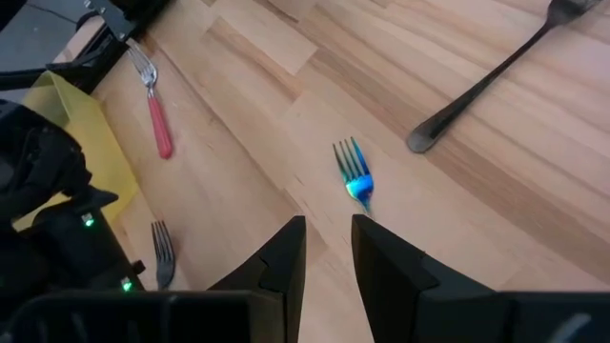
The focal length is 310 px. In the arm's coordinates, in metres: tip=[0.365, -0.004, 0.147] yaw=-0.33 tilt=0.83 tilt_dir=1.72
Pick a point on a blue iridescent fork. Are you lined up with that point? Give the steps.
Blue iridescent fork: pixel (356, 175)
Spot straight below the gripper: (405, 259)
Offset right in the picture ~ -0.032 m
Offset up in the picture ~ 0.072 m
Picture right, in the arm's axes = (cos(yaw), sin(yaw)) = (cos(-0.33), sin(-0.33)) = (0.946, -0.324)
Picture up, in the arm's axes = (-sin(yaw), cos(yaw)) = (0.324, 0.946)
Move = offset right * picture right + offset up * picture up = -0.032 * (0.946, -0.324) + 0.072 * (0.324, 0.946) = (-0.007, 0.078) m
Goal = tip + move = (0.365, -0.004) + (-0.007, 0.078) = (0.358, 0.074) m
Distance to move = sqrt((-0.007)**2 + 0.078**2) = 0.078 m
Lined up (within 0.02 m)? 0.078 >= 0.02, so no
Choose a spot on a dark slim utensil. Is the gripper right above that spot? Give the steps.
Dark slim utensil: pixel (433, 129)
Spot straight below the gripper: (405, 259)
Offset right in the picture ~ 0.035 m
Offset up in the picture ~ 0.103 m
Picture right, in the arm's axes = (cos(yaw), sin(yaw)) = (cos(-0.33), sin(-0.33)) = (0.946, -0.324)
Picture up, in the arm's axes = (-sin(yaw), cos(yaw)) = (0.324, 0.946)
Move = offset right * picture right + offset up * picture up = 0.035 * (0.946, -0.324) + 0.103 * (0.324, 0.946) = (0.066, 0.086) m
Goal = tip + move = (0.365, -0.004) + (0.066, 0.086) = (0.431, 0.082) m
Distance to move = sqrt(0.066**2 + 0.086**2) = 0.108 m
Lined up (within 0.02 m)? 0.108 >= 0.02, so no
